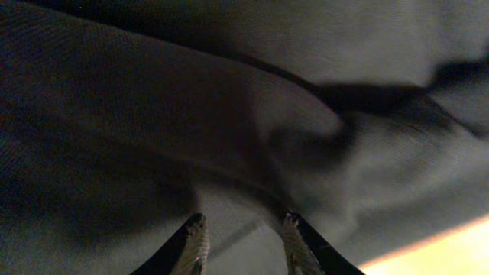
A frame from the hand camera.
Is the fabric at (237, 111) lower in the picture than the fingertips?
No.
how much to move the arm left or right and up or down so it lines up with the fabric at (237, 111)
The lateral and vertical move bringing the gripper in line with the fabric is 3 millimetres left and 39 millimetres up.
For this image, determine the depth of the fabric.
The camera sees the fabric at a depth of 98 millimetres.
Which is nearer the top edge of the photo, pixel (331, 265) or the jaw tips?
The jaw tips are closer to the top edge than pixel (331, 265).
